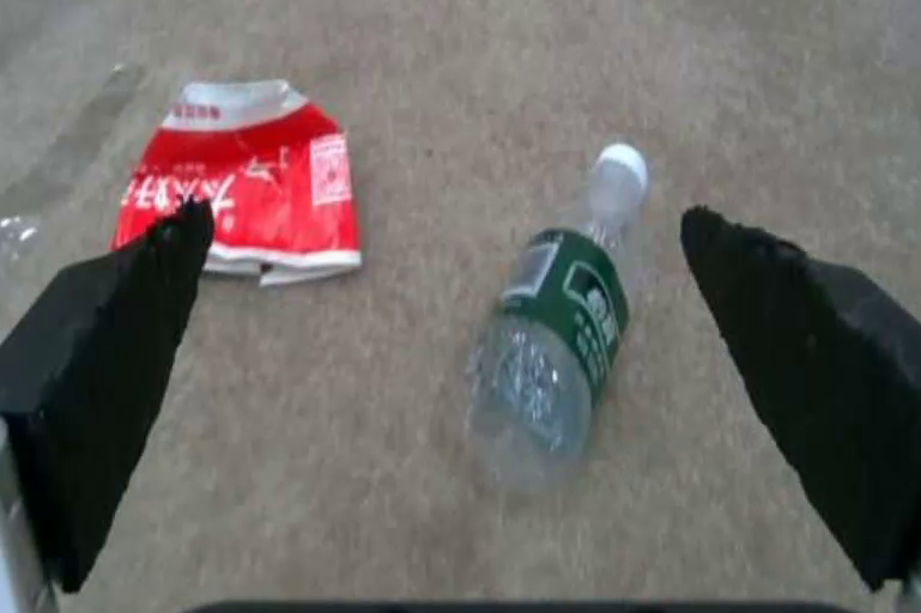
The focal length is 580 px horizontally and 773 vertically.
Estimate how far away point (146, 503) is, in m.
0.286
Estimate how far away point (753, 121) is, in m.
0.410
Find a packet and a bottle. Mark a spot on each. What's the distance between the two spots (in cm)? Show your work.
Packet: pixel (247, 181), depth ≈ 37.2 cm
Bottle: pixel (559, 331), depth ≈ 25.3 cm
Gap in the image plane ≈ 17.6 cm
Depth gap = 37.2 − 25.3 = 11.9 cm
Distance = √(gap in the image plane² + depth gap²) = √(17.6² + 11.9²) = 21.2 cm
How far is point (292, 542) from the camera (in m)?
0.268
